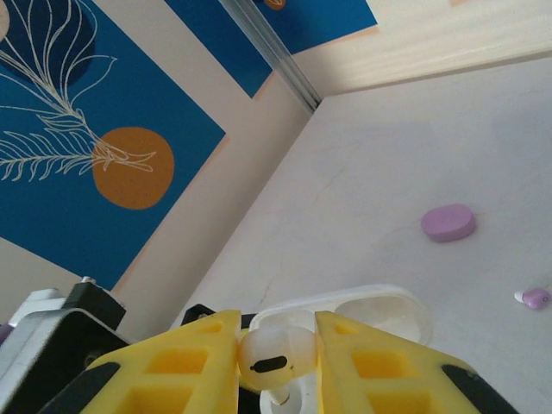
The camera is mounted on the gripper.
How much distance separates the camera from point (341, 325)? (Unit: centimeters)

8.1 cm.

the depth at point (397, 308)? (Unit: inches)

3.9 in.

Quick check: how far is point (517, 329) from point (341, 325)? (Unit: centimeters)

33.8 cm.

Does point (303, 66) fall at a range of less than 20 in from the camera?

Nope.

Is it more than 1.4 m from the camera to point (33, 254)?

Nope.

